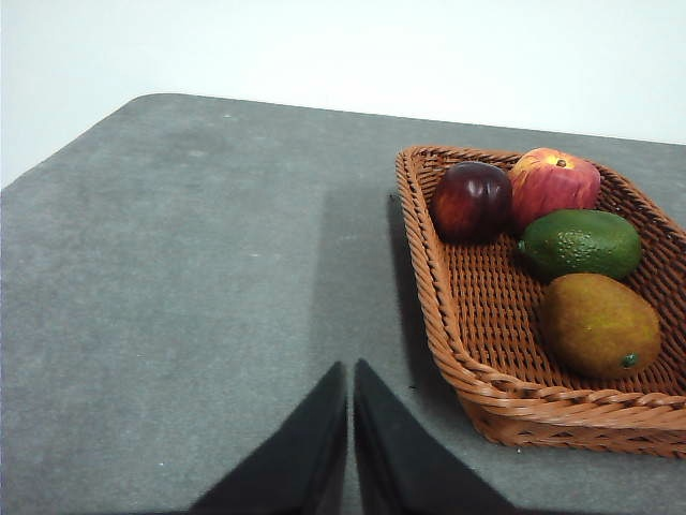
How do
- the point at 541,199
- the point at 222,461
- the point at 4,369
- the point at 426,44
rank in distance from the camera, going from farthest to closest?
the point at 426,44 > the point at 541,199 > the point at 4,369 > the point at 222,461

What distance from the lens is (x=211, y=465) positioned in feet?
0.73

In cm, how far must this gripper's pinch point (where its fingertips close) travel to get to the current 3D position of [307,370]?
15.8

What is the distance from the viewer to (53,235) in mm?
365

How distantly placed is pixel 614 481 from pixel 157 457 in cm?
21.7

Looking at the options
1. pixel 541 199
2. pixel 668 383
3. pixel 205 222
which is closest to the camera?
pixel 668 383

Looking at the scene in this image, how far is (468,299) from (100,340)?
0.23 m

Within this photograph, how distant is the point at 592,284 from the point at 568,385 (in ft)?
0.19

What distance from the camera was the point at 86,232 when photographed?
1.225 feet

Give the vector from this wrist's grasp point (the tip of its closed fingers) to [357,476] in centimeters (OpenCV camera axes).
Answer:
(0.2, 7.1, 10.1)

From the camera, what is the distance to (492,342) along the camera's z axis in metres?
0.30

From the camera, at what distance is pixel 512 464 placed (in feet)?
0.78

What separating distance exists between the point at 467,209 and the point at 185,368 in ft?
0.74

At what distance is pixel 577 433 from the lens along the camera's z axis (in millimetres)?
234

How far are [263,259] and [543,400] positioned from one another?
22.9 centimetres

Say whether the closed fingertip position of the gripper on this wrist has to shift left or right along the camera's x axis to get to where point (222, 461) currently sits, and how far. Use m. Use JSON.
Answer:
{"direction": "left", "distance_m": 0.060}

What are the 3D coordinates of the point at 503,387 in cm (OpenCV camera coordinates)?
(6.2, 5.3, 20.0)

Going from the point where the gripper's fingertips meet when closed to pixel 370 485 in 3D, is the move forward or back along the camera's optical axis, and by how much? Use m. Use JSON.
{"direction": "back", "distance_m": 0.026}

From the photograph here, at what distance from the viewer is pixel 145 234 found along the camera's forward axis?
37.8cm

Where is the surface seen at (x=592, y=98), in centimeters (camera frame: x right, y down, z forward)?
(34.3, -22.8, 69.7)

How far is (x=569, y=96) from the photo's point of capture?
2.279ft

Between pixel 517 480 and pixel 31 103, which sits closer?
pixel 517 480

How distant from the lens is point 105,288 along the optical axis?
31.9cm

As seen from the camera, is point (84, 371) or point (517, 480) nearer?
point (517, 480)

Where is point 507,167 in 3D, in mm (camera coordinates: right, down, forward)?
(136, -78, 425)

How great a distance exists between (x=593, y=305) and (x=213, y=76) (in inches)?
23.07

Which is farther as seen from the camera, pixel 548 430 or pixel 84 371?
pixel 84 371
